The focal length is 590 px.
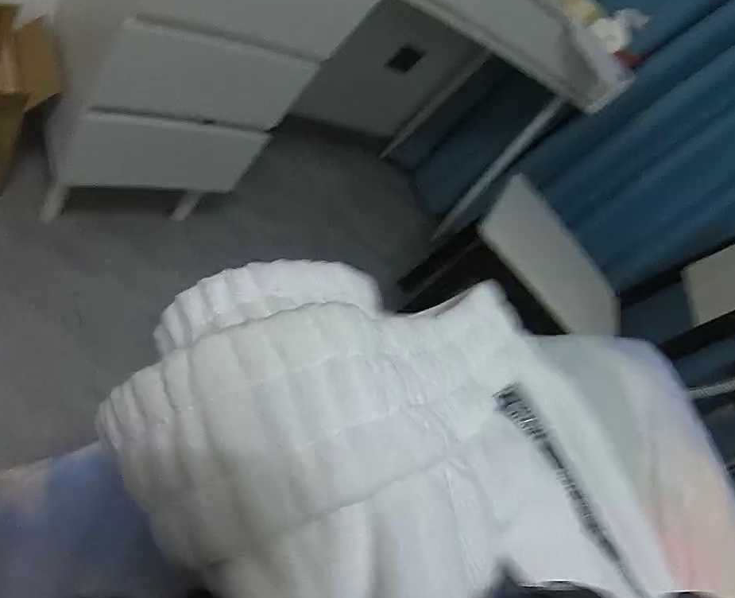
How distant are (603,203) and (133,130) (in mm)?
1241

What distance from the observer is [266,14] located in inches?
34.77

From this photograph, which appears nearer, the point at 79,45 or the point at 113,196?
the point at 79,45

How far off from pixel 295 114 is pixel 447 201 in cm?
56.1

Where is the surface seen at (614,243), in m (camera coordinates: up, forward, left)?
(0.176, 1.571, -0.685)

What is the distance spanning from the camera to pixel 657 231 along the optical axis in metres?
1.49

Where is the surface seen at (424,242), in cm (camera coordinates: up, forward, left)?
(17.7, 183.4, -17.4)

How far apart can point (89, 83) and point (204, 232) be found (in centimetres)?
47.4

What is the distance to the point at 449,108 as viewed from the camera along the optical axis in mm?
1847

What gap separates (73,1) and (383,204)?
43.98 inches

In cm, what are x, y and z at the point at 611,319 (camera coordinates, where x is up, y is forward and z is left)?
(-3.2, 128.9, -55.7)

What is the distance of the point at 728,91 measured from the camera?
1.34 metres

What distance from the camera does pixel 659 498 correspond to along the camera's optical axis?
37.1cm

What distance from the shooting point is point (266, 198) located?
1.47 meters

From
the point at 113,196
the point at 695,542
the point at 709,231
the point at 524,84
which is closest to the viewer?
the point at 695,542

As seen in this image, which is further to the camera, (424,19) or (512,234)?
(424,19)

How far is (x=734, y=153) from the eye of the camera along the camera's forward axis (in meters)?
1.34

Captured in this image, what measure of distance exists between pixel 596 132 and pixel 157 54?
48.36 inches

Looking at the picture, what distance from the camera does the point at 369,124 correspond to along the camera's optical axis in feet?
6.06

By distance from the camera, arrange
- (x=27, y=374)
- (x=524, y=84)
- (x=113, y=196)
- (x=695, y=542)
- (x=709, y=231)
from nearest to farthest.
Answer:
1. (x=695, y=542)
2. (x=27, y=374)
3. (x=113, y=196)
4. (x=709, y=231)
5. (x=524, y=84)

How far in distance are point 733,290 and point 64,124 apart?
1303mm

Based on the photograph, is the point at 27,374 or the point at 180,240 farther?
the point at 180,240

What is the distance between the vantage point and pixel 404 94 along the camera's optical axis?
5.871 feet
